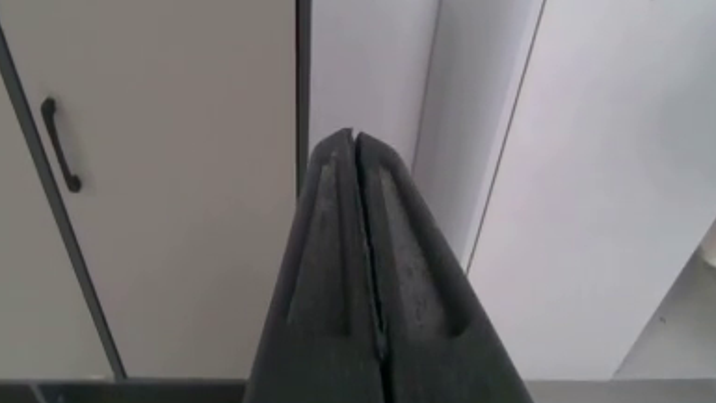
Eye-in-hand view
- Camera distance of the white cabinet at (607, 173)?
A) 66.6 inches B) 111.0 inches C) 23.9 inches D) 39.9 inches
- C
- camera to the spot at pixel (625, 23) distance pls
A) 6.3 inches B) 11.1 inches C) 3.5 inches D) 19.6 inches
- D
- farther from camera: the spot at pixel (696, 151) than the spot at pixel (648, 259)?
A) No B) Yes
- A
